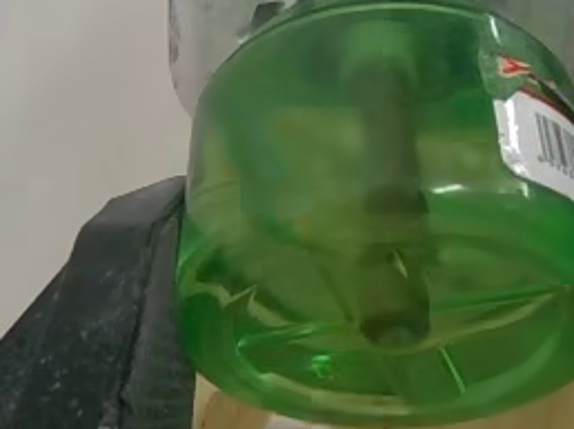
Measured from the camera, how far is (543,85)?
0.082m

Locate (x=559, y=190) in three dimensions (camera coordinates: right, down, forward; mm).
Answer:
(23, -2, 74)

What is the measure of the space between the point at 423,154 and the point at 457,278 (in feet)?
0.038

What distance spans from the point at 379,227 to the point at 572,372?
1.10 inches

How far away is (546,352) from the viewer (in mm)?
84

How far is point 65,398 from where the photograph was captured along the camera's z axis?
0.065m

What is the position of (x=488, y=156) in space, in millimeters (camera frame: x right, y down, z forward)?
(17, -5, 73)

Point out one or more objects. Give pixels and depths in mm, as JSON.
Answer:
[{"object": "new bottle", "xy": [397, 234], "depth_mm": 72}]

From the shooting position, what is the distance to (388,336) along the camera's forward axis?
82mm

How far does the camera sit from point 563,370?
0.085 m

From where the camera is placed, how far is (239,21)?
0.327 feet

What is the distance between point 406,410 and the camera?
3.56 inches

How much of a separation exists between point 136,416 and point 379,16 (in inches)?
1.66

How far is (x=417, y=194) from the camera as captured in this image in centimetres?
7.1

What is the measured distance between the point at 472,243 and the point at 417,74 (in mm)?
16
